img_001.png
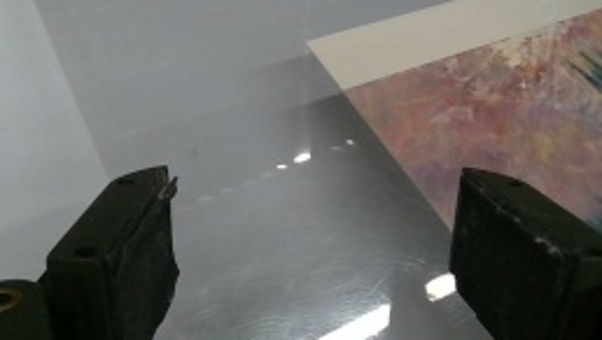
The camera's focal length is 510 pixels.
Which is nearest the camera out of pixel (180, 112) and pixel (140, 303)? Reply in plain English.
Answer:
Checking pixel (180, 112) against pixel (140, 303), the one with less depth is pixel (140, 303).
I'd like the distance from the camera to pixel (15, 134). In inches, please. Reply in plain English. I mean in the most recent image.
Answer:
The camera is separated from pixel (15, 134) by 5.8 in.
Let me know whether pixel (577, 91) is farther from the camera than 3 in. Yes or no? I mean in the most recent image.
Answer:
yes
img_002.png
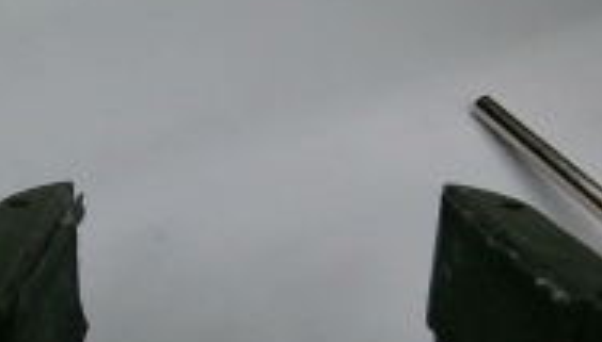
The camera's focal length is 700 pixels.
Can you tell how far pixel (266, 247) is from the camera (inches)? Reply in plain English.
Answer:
The range from the camera to pixel (266, 247) is 6.4 in.
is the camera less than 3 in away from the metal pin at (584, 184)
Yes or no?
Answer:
no
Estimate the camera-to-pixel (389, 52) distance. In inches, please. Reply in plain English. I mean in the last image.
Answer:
The distance between the lens and pixel (389, 52) is 8.3 in.
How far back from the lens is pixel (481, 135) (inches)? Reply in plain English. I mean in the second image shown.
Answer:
In camera coordinates, pixel (481, 135) has a depth of 7.8 in.
